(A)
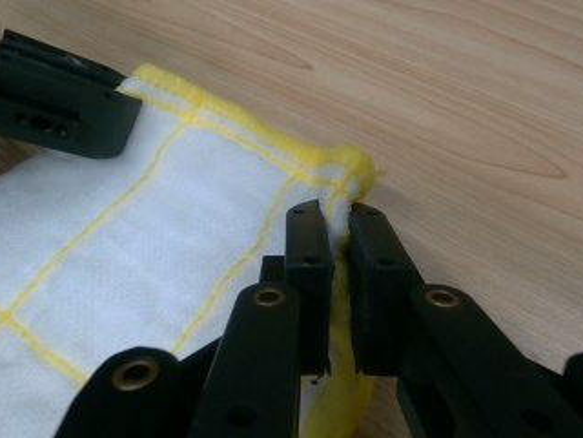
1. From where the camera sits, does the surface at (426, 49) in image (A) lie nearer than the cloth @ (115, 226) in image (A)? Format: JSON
{"answer": false}
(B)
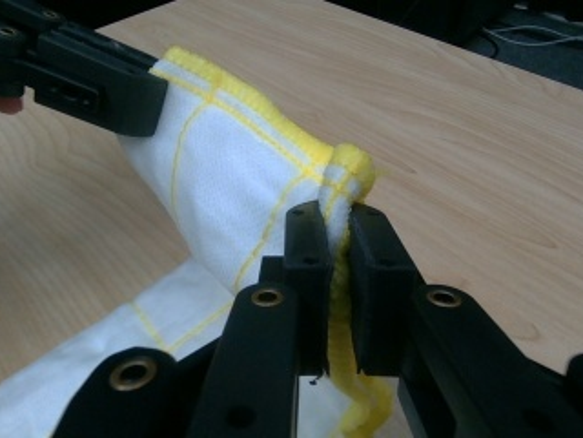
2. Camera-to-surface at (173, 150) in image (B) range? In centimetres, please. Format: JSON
{"answer_cm": 12}
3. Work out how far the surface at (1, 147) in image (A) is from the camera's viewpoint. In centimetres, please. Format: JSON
{"answer_cm": 15}
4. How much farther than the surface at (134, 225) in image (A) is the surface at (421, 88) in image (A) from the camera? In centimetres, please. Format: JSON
{"answer_cm": 4}
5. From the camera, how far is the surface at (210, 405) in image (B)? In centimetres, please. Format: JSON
{"answer_cm": 5}
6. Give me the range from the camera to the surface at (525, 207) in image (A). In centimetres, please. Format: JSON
{"answer_cm": 12}
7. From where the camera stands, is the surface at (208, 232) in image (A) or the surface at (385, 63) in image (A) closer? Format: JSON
{"answer": "surface at (208, 232) in image (A)"}
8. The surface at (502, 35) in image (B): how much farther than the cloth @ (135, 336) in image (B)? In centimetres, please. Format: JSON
{"answer_cm": 151}
